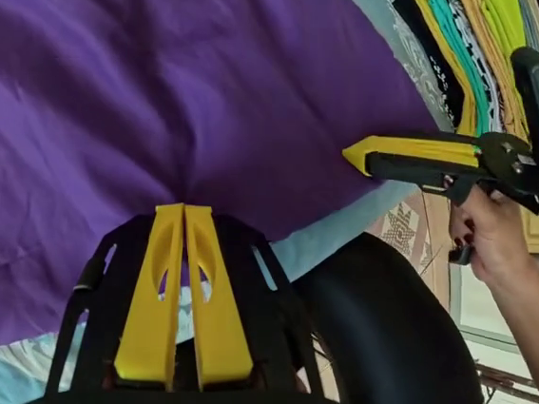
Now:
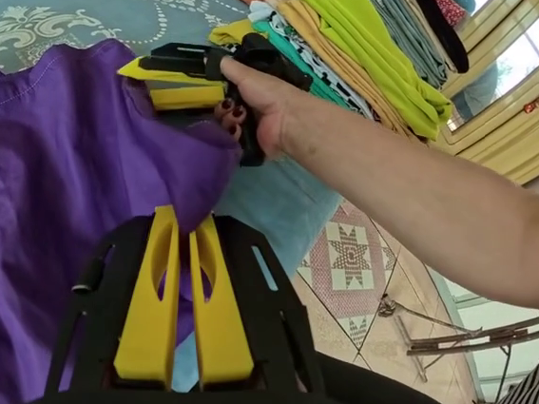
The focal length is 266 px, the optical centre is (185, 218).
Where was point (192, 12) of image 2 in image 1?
out of view
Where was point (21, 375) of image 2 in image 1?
[199, 170]
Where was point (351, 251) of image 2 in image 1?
[401, 230]
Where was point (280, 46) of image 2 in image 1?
[439, 4]
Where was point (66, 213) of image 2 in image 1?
[269, 36]
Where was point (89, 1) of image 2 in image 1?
out of view
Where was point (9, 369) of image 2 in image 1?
[184, 159]
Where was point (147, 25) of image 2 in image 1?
out of view
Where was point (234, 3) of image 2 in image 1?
out of view
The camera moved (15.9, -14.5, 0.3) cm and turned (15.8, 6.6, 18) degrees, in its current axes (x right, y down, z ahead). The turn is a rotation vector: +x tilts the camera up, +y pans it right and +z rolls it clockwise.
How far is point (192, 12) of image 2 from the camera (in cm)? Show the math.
Same point in image 1: out of view, so can't triangulate
Estimated depth: about 63.8 cm
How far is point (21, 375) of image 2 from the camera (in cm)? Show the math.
Same point in image 1: (199, 170)
Lens distortion: too large to triangulate
Estimated depth: about 22.5 cm
